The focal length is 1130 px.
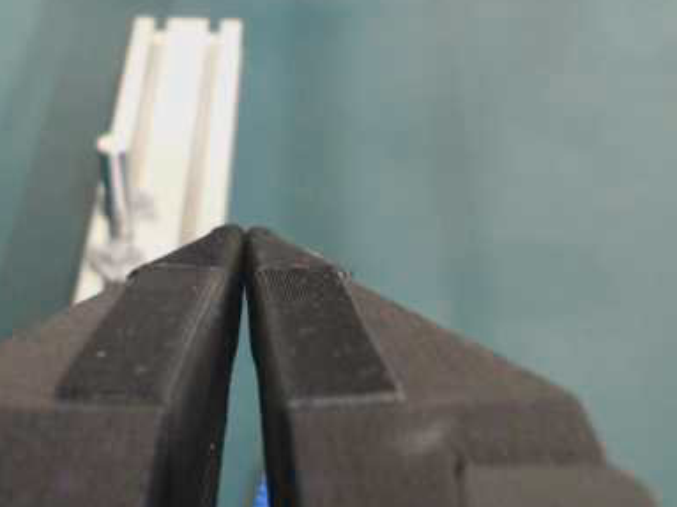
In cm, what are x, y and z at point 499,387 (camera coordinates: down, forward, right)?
(1.2, 10.0, 1.4)

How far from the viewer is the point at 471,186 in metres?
0.607

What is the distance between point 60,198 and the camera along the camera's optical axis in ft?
1.887

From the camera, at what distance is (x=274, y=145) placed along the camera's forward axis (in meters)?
0.624

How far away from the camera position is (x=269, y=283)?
5.25 inches

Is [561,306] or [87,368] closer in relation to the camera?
[87,368]

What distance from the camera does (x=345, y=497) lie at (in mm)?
91

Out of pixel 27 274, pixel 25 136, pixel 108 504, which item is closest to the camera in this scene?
pixel 108 504

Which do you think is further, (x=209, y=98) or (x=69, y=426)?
(x=209, y=98)

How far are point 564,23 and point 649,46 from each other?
2.23 inches

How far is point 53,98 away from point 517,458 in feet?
1.945

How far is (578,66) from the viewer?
0.706 m

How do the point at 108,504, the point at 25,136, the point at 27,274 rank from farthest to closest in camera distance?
the point at 25,136 → the point at 27,274 → the point at 108,504

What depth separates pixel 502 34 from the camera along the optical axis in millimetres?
732

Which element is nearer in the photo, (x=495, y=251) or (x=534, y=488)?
(x=534, y=488)

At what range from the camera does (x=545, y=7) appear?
2.502 ft

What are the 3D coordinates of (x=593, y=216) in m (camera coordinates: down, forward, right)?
(-0.019, 0.592, 0.132)

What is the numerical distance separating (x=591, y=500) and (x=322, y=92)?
1.957 feet

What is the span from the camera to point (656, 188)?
61.5cm

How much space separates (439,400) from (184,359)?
0.083ft

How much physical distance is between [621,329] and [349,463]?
451mm

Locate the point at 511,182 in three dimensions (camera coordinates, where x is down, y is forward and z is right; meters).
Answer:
(-0.038, 0.611, 0.093)
